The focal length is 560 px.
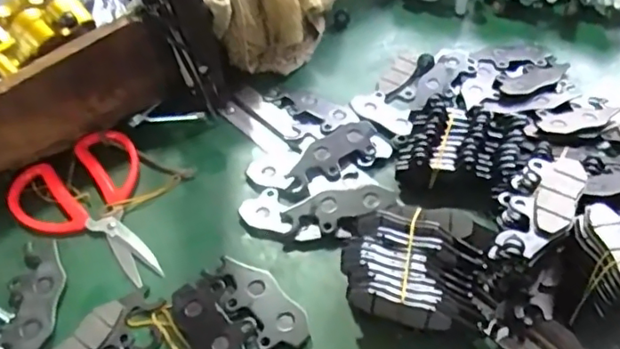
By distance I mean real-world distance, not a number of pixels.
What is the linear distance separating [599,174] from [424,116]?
0.500 ft

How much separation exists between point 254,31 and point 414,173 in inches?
8.97

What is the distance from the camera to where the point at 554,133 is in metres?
0.49

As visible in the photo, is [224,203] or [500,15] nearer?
[224,203]

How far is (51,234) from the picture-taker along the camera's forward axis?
1.605 ft

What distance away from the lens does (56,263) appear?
0.47m

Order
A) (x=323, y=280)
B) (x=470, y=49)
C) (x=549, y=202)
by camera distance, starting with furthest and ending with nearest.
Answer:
(x=470, y=49) → (x=323, y=280) → (x=549, y=202)

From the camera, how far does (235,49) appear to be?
1.803 ft

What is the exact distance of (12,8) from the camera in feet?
1.76

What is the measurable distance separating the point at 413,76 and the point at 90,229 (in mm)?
335

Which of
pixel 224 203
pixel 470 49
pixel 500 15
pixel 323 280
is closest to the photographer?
pixel 323 280

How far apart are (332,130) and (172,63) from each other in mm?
167

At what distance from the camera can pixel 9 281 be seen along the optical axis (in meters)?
0.46

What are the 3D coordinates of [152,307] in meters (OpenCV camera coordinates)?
(-0.118, 0.100, 0.441)

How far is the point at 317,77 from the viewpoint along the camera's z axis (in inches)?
23.30

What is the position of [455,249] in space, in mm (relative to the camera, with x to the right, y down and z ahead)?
(105, 54, 403)

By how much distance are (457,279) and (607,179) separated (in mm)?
146

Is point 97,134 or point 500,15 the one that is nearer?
point 97,134

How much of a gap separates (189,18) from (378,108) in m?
0.20

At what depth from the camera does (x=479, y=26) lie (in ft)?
2.06

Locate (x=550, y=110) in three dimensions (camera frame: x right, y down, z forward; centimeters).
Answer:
(22.5, -6.0, 51.2)

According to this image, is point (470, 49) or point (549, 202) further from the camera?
point (470, 49)

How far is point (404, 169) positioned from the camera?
47.7 centimetres
